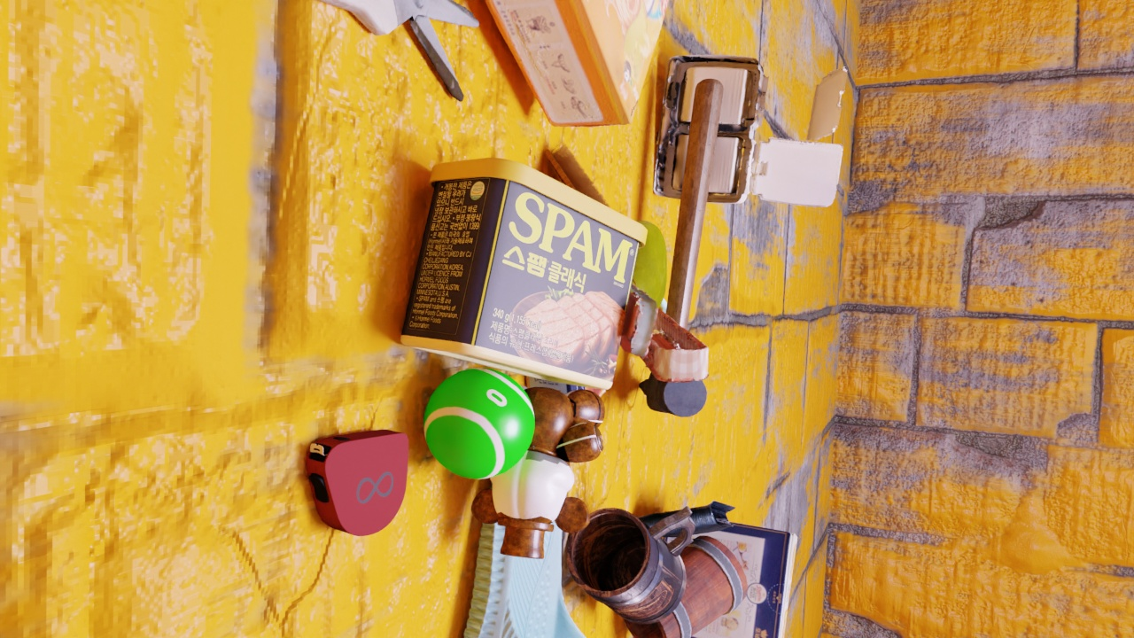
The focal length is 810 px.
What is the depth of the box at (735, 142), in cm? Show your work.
Edges: (656, 150), (843, 150)
True span across the view ≈ 18.8 cm
Apparent span = 843 - 656 = 187 px
Distance from the camera = focal length * true span / apparent span = 810 * 18.8 / 187 = 81.4 cm
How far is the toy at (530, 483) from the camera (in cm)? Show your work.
Edges: (555, 388), (520, 556)
True span across the view ≈ 11.1 cm
Apparent span = sqrt((555 - 520)^2 + (556 - 388)^2) = 172 px
Distance from the camera = focal length * true span / apparent span = 810 * 11.1 / 172 = 52.3 cm
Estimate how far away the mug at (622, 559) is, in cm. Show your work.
Edges: (567, 542), (692, 541)
True span across the view ≈ 10.9 cm
Apparent span = sqrt((692 - 567)^2 + (542 - 541)^2) = 125 px
Distance from the camera = focal length * true span / apparent span = 810 * 10.9 / 125 = 70.6 cm
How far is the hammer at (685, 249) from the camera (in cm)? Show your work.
Edges: (699, 81), (680, 416)
True span across the view ≈ 32.0 cm
Apparent span = sqrt((699 - 680)^2 + (416 - 81)^2) = 336 px
Distance from the camera = focal length * true span / apparent span = 810 * 32.0 / 336 = 77.1 cm
